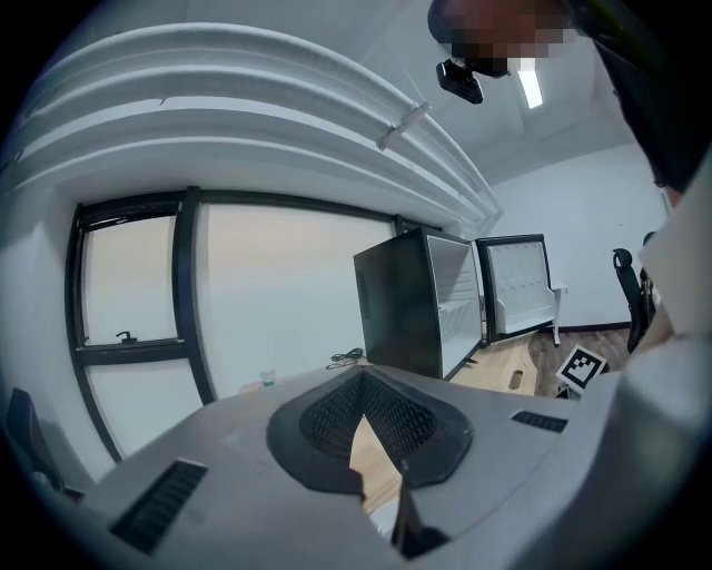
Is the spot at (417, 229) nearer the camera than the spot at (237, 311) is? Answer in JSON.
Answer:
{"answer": true}
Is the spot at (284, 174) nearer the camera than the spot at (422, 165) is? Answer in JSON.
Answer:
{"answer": true}
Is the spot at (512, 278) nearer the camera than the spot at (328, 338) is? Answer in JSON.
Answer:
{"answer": true}
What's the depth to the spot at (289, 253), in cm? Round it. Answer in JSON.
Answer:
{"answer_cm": 104}
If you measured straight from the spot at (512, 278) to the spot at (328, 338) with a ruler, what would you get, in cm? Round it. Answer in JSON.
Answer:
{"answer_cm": 110}
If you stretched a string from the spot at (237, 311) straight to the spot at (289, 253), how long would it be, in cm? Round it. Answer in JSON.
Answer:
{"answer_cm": 47}
